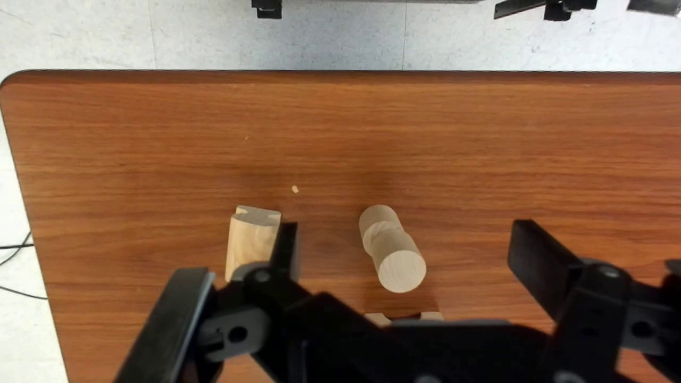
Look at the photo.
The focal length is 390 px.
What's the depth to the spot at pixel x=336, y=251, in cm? 30 cm
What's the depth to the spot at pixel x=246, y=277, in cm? 11 cm
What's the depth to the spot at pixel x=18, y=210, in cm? 107 cm
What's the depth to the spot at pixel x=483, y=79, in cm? 26 cm
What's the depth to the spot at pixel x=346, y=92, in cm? 26 cm
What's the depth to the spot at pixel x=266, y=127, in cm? 27 cm
